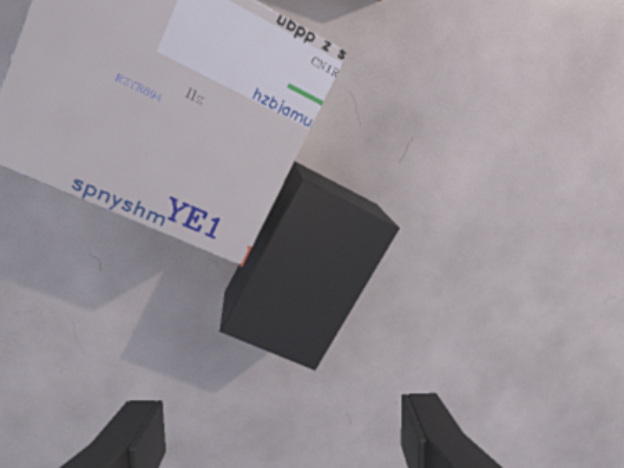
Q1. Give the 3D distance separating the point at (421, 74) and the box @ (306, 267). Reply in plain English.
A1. Approximately 4.6 inches.

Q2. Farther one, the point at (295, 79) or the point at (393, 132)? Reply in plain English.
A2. The point at (393, 132), I'd say.

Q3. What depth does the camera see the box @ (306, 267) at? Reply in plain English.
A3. Approximately 8.9 inches.

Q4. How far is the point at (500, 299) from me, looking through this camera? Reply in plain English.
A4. Its depth is about 11.7 inches.

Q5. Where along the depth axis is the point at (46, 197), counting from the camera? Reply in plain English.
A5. It's about 9.8 inches away.

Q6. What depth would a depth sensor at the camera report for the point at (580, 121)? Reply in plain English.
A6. It's 10.6 inches away.

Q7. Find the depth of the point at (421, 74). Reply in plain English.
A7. 9.9 inches from the camera.

